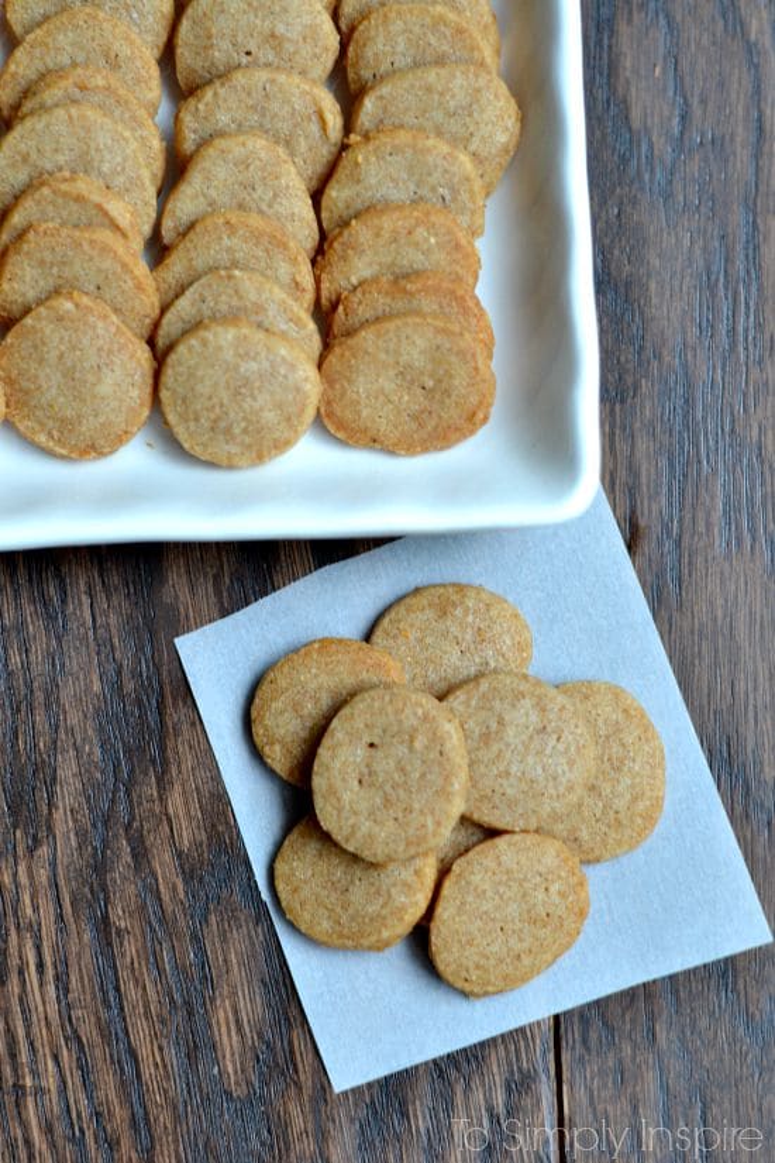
the golden brown cracker at (391, 774) how wide
(Unit: cm) 3.8 cm
Next, the distance between the golden brown cracker at (391, 774) and the round cracker at (617, 774). (Unit: cm) 6.1 cm
longest dimension the round cracker at (617, 774)
(Unit: cm) 4.3 cm
